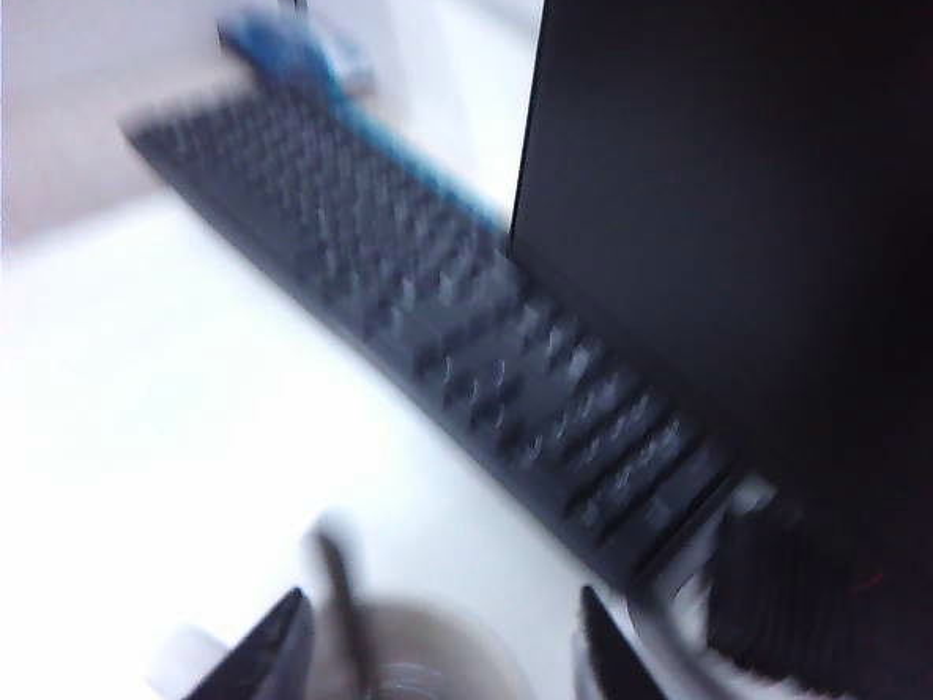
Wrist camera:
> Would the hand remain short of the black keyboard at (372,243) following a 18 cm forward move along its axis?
yes
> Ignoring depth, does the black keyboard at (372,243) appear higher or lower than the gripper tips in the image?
higher
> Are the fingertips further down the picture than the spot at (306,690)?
no
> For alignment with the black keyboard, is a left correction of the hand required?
yes
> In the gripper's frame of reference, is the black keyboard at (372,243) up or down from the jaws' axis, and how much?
10.3 cm down
